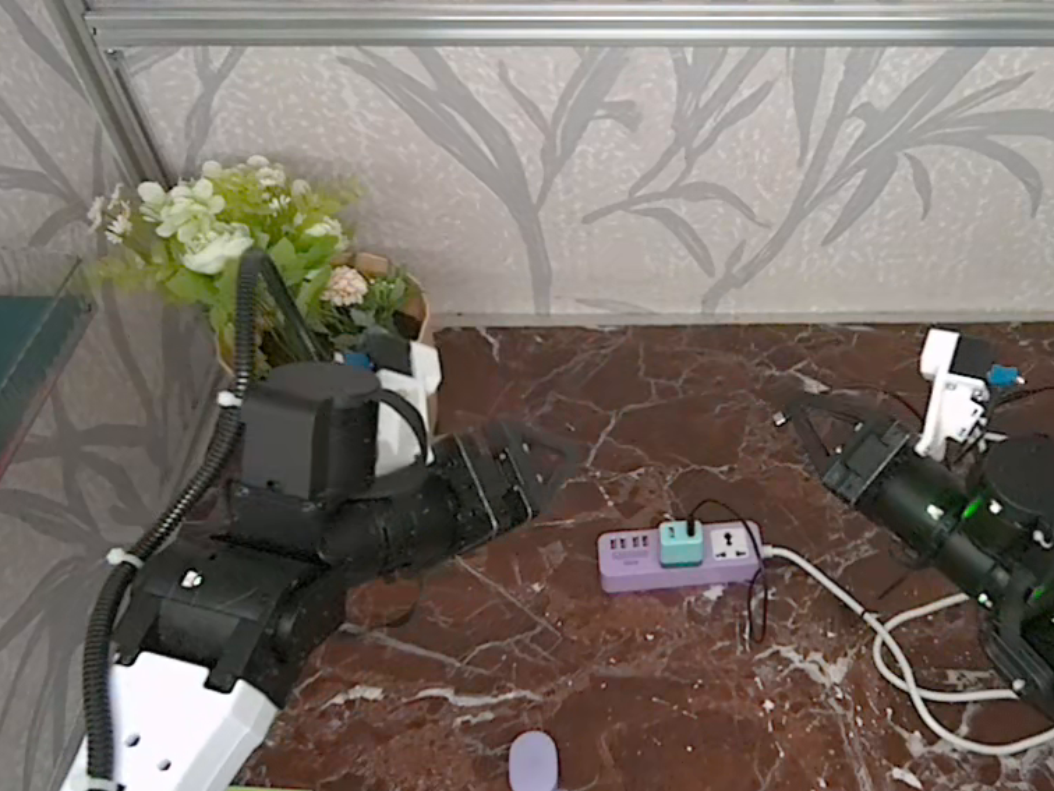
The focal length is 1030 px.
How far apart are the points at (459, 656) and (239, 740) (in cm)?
50.3
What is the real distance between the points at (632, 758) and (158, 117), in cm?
78.7
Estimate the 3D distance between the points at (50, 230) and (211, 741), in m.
0.698
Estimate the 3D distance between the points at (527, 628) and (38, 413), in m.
0.451
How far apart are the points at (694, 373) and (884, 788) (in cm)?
50.2
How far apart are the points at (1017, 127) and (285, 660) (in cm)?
90.5
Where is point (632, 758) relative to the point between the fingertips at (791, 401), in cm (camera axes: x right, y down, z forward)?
-12.2, 31.2, 14.6
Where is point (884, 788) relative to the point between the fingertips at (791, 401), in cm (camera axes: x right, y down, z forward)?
9.6, 33.2, 12.8
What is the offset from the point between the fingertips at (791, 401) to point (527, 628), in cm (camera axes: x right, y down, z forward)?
-22.5, 21.5, 22.5
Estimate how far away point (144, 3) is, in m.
0.952
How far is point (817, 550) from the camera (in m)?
1.033
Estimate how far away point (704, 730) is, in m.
0.914
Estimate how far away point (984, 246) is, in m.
1.197
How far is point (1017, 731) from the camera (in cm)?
90.5
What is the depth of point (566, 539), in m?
1.037
